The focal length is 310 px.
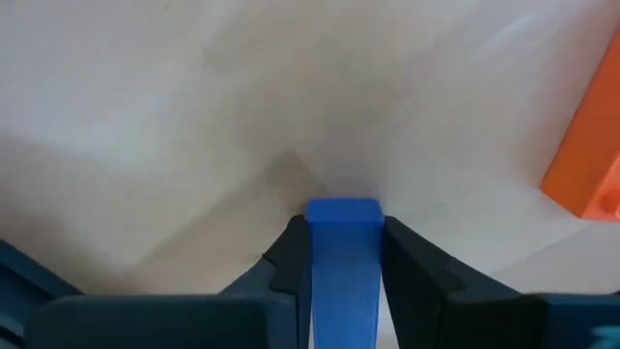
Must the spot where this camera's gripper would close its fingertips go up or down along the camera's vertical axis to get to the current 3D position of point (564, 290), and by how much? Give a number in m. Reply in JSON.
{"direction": "down", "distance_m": 0.037}

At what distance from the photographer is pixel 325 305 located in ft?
0.35

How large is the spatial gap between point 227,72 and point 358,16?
42 millimetres

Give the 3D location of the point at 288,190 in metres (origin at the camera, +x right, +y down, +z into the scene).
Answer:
(-0.009, 0.005, 0.115)

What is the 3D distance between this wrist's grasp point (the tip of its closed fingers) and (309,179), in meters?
0.02

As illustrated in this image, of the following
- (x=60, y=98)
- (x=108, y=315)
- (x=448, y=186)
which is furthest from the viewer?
(x=448, y=186)

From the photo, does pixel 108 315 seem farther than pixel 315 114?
No

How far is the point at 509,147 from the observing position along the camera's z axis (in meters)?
0.11

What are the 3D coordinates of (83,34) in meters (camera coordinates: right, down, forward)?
(-0.063, -0.039, 0.085)

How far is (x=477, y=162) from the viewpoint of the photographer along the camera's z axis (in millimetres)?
116

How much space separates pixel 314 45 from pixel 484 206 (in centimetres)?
9.3

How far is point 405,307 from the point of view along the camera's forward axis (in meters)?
0.07

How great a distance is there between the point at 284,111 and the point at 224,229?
53mm

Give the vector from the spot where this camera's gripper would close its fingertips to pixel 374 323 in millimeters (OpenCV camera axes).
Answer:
(12, 33, 2)

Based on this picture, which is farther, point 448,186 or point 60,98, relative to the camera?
point 448,186

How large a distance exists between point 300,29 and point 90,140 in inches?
2.97

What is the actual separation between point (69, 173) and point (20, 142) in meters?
0.01

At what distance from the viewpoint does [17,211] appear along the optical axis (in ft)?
0.36

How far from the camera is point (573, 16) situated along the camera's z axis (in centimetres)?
9.4

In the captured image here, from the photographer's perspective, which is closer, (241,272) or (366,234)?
(366,234)

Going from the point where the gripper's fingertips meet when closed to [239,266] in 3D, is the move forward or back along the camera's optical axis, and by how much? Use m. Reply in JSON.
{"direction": "forward", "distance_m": 0.021}

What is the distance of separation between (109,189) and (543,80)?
6.00 inches

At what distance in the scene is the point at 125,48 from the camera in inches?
3.47

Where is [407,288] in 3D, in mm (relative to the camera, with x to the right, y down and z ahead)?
(20, 24, 67)

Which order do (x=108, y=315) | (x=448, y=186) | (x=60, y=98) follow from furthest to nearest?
(x=448, y=186), (x=60, y=98), (x=108, y=315)

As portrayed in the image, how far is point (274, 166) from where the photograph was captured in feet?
0.36

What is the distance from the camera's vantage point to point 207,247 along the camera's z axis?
0.12 m
